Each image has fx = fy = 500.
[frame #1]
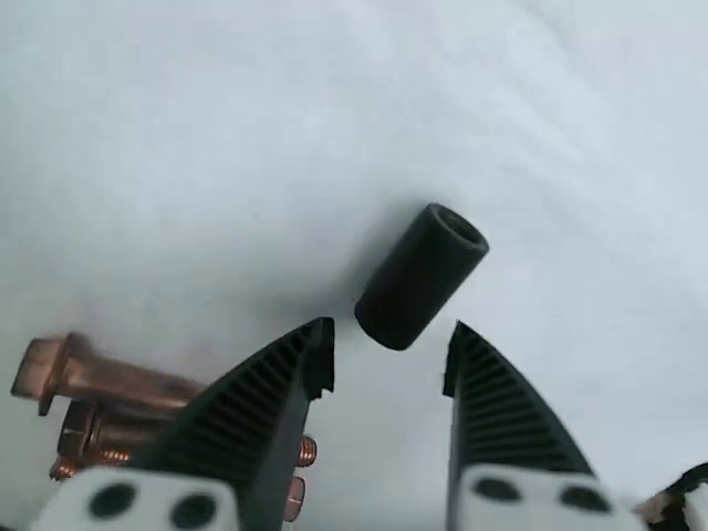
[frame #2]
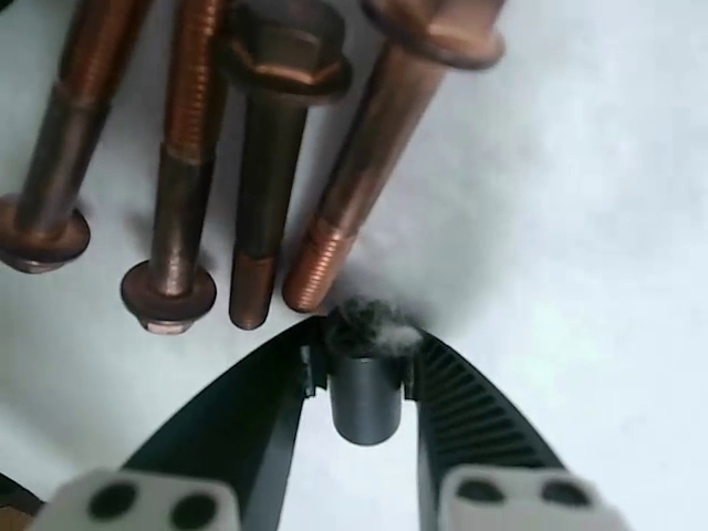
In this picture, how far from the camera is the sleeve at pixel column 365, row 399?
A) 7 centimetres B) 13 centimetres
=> B
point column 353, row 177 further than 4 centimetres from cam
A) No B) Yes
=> B
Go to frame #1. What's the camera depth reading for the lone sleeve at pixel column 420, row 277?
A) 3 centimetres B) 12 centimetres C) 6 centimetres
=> B
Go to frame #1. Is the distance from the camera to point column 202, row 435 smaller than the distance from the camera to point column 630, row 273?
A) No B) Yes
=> B
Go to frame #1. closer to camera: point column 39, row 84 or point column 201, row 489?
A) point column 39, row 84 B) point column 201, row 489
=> B
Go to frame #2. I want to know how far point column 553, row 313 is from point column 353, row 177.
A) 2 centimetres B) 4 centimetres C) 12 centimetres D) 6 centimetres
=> D
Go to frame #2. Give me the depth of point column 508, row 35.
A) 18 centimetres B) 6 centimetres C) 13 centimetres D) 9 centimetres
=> D
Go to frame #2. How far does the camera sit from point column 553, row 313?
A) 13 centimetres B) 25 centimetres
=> A
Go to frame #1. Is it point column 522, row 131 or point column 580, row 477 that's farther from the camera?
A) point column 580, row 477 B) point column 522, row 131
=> B
